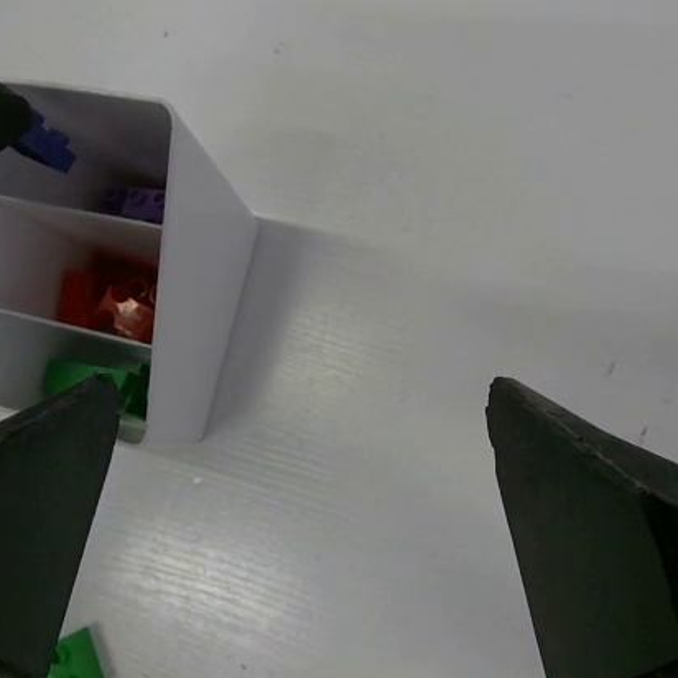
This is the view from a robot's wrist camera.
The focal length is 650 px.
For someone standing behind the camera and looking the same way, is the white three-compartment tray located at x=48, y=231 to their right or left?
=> Left.
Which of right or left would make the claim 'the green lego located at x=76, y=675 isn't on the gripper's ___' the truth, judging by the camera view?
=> Right.
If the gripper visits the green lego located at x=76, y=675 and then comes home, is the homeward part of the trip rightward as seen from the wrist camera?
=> Yes.
